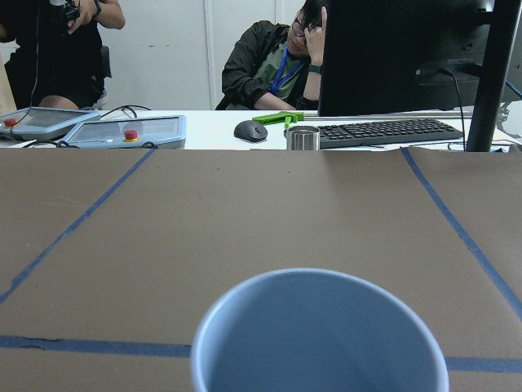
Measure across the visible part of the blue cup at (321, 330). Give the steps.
True size: about 8.7 cm
Opposite edges: (197, 330), (428, 330)
Size in pixels = 428 - 197 = 231 px
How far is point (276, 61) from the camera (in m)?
1.463
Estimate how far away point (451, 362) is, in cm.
24.1
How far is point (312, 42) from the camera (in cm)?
125.4
